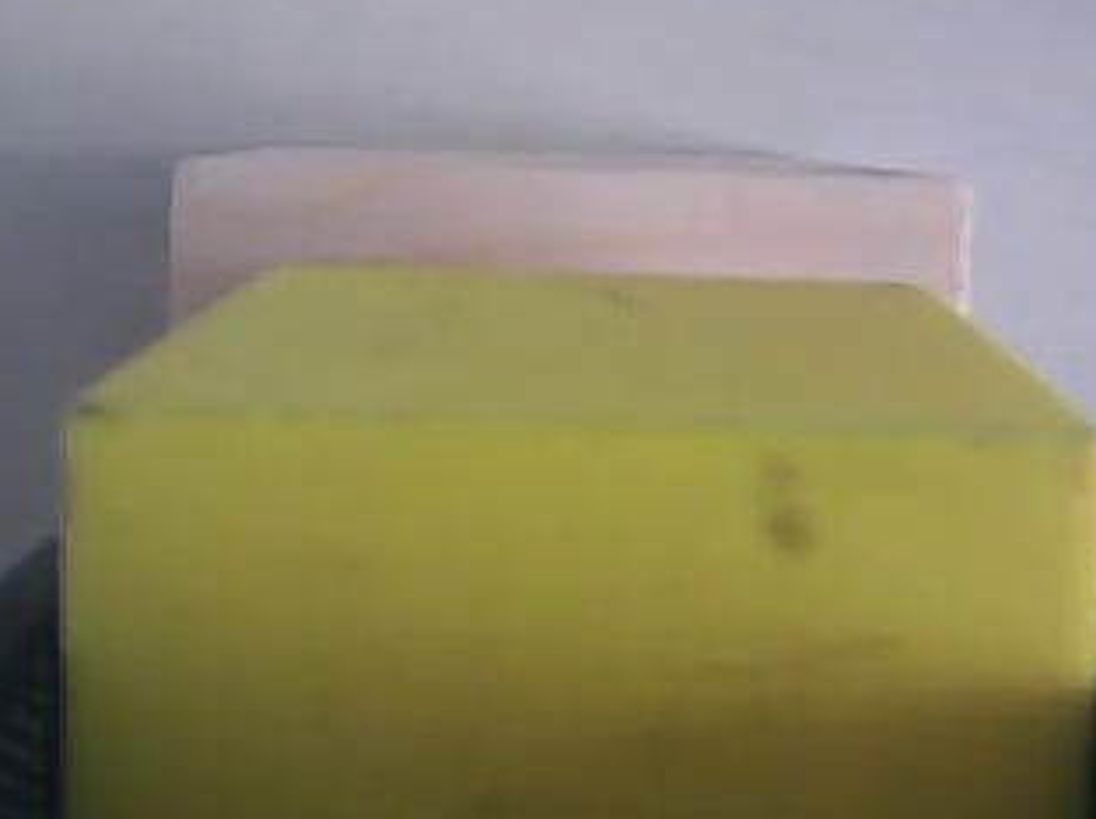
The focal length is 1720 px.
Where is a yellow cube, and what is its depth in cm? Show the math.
Location: (586, 659)
Edges: (68, 698), (1090, 698)
Span in pixels = 1090 − 68 = 1022 px
Physical span ≈ 5.8 cm
Distance from the camera = focal length × physical span / span in pixels = 1720 × 5.8 / 1022 = 9.8 cm
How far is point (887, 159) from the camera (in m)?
0.25
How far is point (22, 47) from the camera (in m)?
0.24
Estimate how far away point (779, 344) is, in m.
0.13
